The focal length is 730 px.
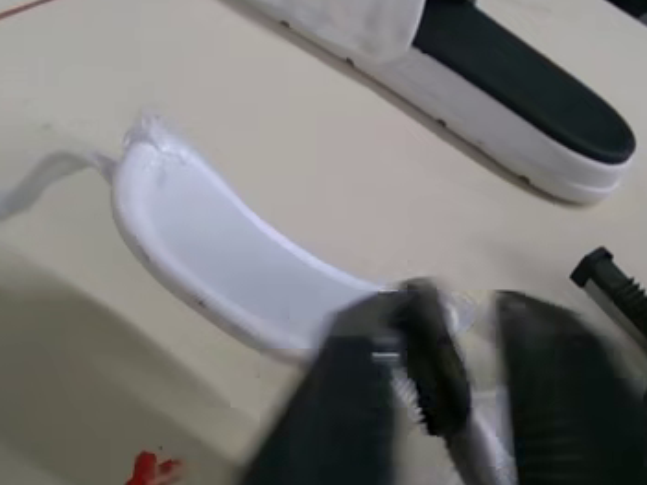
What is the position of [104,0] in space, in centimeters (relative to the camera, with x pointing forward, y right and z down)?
(30.4, -8.8, -9.7)

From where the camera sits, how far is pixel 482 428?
9.3 centimetres

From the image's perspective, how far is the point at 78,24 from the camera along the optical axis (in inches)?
11.18

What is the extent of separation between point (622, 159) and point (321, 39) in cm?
15.3

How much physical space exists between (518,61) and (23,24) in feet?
0.756

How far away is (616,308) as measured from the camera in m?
0.230

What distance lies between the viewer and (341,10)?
0.337 meters

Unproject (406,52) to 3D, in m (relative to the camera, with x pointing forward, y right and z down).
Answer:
(0.338, 0.039, -0.088)

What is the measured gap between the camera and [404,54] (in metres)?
0.339

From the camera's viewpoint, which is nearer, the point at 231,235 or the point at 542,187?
the point at 231,235

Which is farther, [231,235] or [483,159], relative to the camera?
[483,159]

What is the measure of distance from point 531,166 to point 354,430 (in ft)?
0.938

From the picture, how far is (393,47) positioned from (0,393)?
236 mm

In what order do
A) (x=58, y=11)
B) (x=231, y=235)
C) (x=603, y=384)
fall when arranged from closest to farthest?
(x=603, y=384)
(x=231, y=235)
(x=58, y=11)

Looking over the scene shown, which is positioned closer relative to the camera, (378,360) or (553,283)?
(378,360)

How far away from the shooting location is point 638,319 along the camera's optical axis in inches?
8.82

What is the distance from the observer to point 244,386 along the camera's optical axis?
188 mm

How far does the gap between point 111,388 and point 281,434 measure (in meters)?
0.114

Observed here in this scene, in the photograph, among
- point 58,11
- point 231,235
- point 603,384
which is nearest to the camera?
point 603,384

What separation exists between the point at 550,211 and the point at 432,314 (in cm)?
25.4

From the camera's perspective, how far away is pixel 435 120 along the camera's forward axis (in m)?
0.349

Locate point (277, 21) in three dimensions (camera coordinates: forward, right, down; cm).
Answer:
(35.5, -2.2, -10.6)

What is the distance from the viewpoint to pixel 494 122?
1.095 ft
